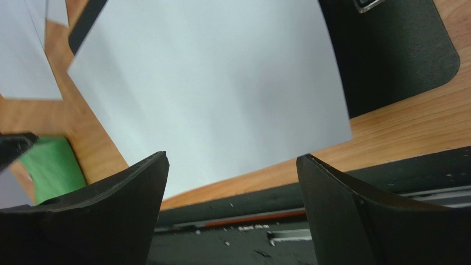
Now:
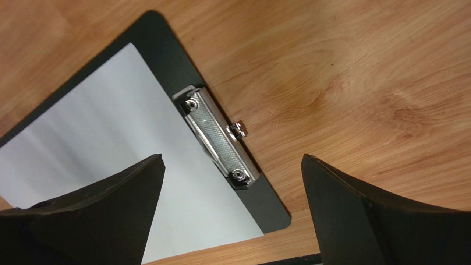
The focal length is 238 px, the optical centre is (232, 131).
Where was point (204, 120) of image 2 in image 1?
out of view
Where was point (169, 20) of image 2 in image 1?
out of view
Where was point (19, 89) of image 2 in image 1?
out of view
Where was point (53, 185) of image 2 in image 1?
[120, 60]
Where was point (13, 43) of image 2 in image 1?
out of view
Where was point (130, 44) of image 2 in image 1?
out of view
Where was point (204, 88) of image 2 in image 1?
out of view
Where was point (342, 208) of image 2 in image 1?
on the gripper
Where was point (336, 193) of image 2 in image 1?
on the gripper
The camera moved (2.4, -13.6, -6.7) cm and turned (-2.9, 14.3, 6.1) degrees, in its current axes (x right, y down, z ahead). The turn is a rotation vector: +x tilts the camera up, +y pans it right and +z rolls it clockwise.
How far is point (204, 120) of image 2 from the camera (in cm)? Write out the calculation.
Match in image 1: out of view, so can't triangulate
Depth ≈ 19.4 cm
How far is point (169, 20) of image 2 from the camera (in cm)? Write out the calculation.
Match in image 1: out of view, so can't triangulate
Depth ≈ 16.6 cm
